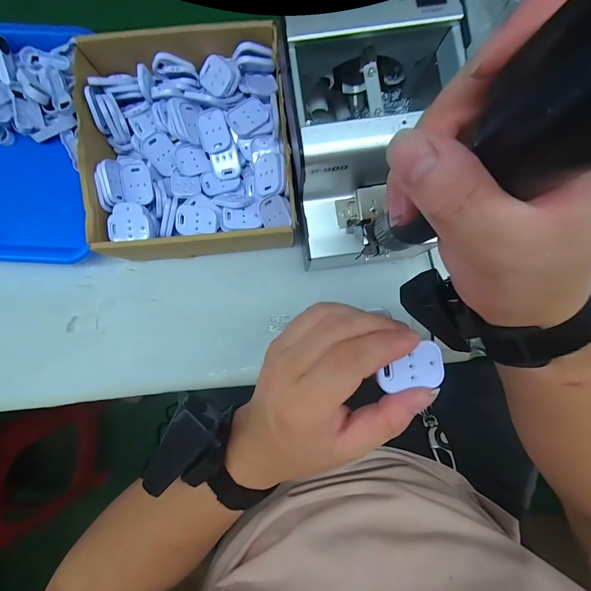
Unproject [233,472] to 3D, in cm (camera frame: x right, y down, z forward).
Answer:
(-4.3, 12.4, 20.8)

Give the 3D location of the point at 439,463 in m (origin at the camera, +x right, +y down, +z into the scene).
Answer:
(0.173, 0.203, 0.359)

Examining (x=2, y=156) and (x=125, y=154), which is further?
(x=2, y=156)

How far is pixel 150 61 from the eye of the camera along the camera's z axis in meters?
0.30

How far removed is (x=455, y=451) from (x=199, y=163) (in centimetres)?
44.6

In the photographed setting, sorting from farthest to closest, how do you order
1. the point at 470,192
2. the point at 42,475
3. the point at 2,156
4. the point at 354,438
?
the point at 42,475
the point at 2,156
the point at 354,438
the point at 470,192

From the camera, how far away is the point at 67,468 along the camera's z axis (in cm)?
87.7

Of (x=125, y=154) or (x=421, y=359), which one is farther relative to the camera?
(x=125, y=154)

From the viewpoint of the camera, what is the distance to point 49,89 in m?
0.31

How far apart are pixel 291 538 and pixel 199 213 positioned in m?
0.30

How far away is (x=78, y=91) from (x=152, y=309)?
21.4 cm

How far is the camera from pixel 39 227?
0.41 meters

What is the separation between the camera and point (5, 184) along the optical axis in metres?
0.38

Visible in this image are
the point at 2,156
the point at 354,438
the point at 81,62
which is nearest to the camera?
the point at 354,438

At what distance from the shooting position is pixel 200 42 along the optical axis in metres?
0.28

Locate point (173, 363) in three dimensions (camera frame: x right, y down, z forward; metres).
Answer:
(-0.134, 0.075, 0.326)

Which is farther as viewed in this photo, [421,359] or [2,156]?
[2,156]

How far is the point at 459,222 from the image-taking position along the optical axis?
105mm

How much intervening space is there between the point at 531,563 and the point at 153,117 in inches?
19.05

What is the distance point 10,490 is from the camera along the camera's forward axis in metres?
0.73

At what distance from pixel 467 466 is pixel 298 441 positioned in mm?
305

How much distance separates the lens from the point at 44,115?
0.32 m

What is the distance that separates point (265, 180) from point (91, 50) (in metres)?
0.20
